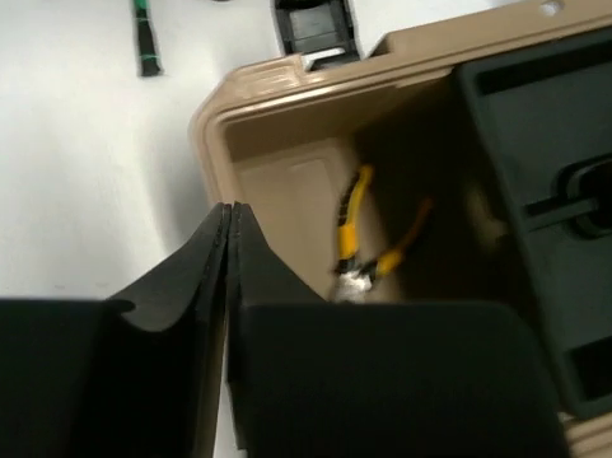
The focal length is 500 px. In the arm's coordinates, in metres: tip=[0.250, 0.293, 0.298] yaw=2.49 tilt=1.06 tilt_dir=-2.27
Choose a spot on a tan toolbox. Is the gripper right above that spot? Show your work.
Tan toolbox: at (396, 102)
Spot straight below the gripper: (218, 235)
Gap right in the picture ~ 0.114 m
Gap up in the picture ~ 0.087 m
Picture right, in the arm's axes = (cos(yaw), sin(yaw)) = (cos(2.49), sin(2.49)) = (-0.795, 0.606)
Picture up, in the arm's axes = (-sin(yaw), cos(yaw)) = (-0.606, -0.795)
Move = gap right * picture right + gap up * picture up = 0.114 * (-0.795, 0.606) + 0.087 * (-0.606, -0.795) = (-0.143, 0.000) m
Goal = tip + move = (0.250, 0.293) + (-0.143, 0.000) = (0.107, 0.293) m
Length of the move = sqrt((-0.143)**2 + 0.000**2) = 0.143 m
Lined up (within 0.02 m)? 0.143 >= 0.02, so no
